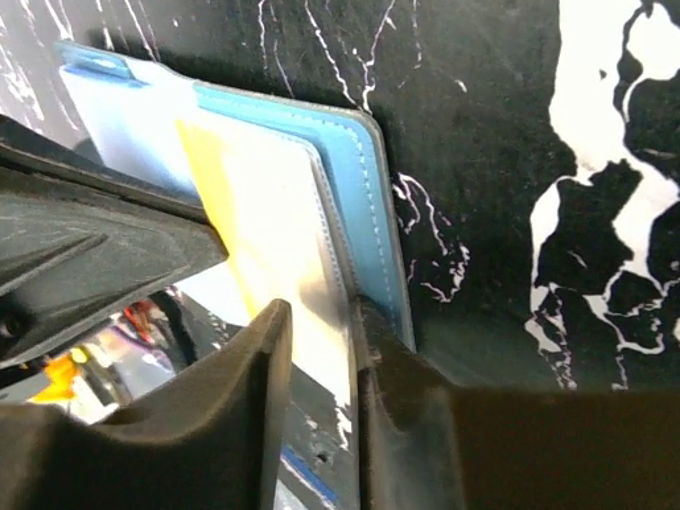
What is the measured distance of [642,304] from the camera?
89 mm

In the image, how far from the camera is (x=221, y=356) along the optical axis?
10.2cm

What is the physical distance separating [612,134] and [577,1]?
0.060 feet

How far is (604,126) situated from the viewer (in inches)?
3.06

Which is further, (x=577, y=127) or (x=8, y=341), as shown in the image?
(x=8, y=341)

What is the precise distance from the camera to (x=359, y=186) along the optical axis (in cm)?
12.0

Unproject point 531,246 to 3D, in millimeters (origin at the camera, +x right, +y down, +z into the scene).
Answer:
(33, -2, 99)

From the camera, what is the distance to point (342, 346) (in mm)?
161

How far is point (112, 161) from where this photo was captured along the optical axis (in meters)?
0.225

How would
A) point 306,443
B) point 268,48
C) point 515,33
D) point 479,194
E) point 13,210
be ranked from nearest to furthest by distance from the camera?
point 515,33, point 479,194, point 268,48, point 13,210, point 306,443

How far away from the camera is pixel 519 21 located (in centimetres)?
7.9

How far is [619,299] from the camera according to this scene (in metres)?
0.092

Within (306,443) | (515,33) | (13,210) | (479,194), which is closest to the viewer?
(515,33)

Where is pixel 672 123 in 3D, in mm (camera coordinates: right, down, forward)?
(42, -17, 71)

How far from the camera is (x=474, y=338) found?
4.98 inches

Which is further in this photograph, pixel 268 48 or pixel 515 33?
pixel 268 48

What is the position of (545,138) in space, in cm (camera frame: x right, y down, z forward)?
(3.1, -1.8, 8.6)

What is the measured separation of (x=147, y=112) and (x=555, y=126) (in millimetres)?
132

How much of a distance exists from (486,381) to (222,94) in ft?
0.308

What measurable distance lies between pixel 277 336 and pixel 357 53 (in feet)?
0.185

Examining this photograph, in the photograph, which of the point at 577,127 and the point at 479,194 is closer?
the point at 577,127

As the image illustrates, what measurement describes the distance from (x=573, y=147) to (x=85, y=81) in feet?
0.584

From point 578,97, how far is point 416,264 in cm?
5.8
